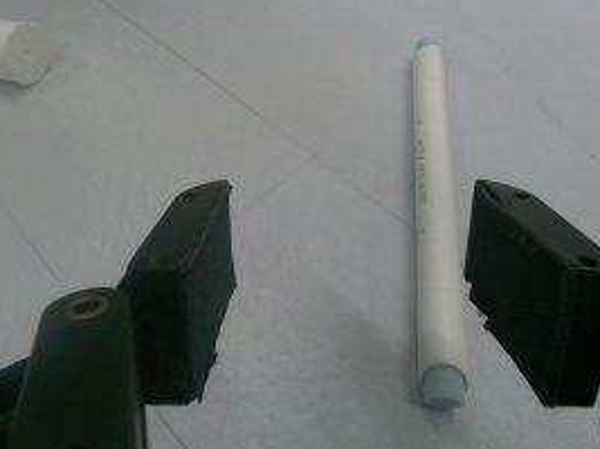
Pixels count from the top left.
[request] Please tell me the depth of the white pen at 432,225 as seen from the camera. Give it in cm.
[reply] 15.1 centimeters
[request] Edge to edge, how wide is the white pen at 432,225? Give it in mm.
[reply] 12 millimeters
